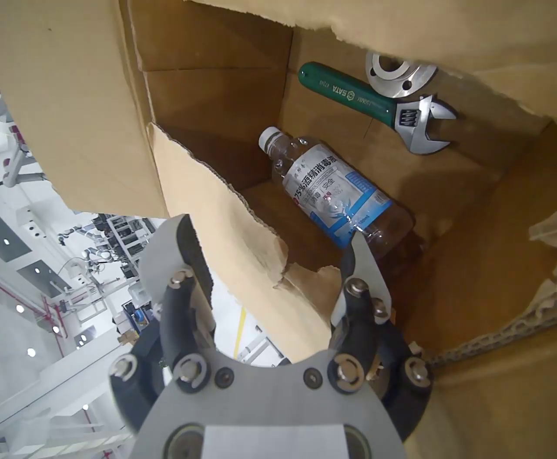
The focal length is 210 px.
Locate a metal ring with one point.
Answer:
(398, 74)

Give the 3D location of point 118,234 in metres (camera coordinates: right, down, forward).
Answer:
(-3.211, 0.054, 4.237)

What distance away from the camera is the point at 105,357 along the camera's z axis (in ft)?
14.116

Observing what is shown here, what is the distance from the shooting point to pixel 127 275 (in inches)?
191.84

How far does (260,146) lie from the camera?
254mm

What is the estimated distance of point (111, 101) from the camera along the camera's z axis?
0.509 feet

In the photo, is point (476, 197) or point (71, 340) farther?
point (71, 340)

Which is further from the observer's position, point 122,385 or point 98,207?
point 98,207

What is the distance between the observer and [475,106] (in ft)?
0.440

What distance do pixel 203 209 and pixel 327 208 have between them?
11.5 cm

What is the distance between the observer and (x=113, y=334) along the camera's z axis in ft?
15.344

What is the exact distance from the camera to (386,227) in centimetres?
18.5

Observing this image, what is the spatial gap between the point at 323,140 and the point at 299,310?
19.1 centimetres

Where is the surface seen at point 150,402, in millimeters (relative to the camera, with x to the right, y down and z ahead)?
(-38, 53, 61)

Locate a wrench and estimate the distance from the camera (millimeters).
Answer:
(374,104), 175 millimeters

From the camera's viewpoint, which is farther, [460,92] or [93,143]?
[93,143]

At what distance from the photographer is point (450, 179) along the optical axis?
6.50 inches

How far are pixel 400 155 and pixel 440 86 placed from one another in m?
0.058

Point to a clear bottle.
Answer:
(335, 191)

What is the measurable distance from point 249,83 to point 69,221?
665.8 cm
